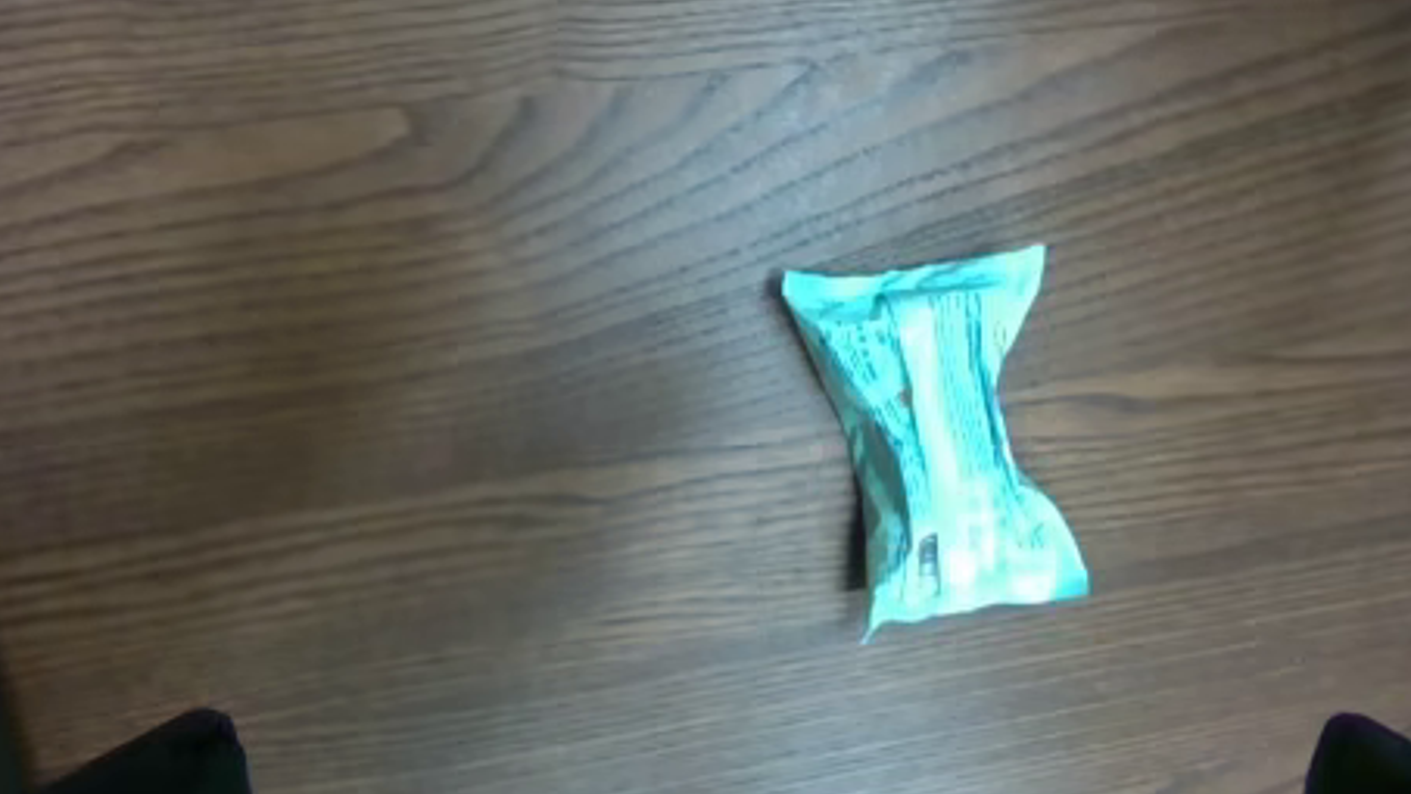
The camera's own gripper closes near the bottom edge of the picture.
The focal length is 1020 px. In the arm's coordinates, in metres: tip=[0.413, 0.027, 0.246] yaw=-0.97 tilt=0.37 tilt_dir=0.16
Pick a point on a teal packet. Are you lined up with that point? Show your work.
Teal packet: pixel (914, 328)
Going straight down, the gripper lands at: (634, 419)
Error right in the image ≈ 0.091 m
Error up in the image ≈ 0.032 m
Image right, in the arm's axes = (cos(yaw), sin(yaw)) = (cos(-0.97), sin(-0.97)) = (0.565, -0.825)
Image up, in the arm's axes = (-sin(yaw), cos(yaw)) = (0.825, 0.565)
Move = error right × image right + error up × image up = 0.091 × (0.565, -0.825) + 0.032 × (0.825, 0.565) = (0.078, -0.057) m
New position = tip + move = (0.413, 0.027) + (0.078, -0.057) = (0.491, -0.030) m
Distance to move = √(0.078² + (-0.057)²) = 0.097 m
Lined up (within 0.02 m)? 0.097 ≥ 0.02, so no
